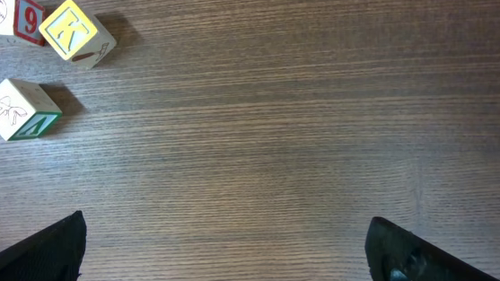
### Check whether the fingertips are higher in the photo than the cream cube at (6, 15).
no

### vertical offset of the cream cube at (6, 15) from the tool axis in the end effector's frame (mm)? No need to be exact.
up 57

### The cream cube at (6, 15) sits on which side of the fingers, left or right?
left

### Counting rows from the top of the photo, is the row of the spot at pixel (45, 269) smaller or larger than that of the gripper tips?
larger

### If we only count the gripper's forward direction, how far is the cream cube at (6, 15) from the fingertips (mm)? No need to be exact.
130

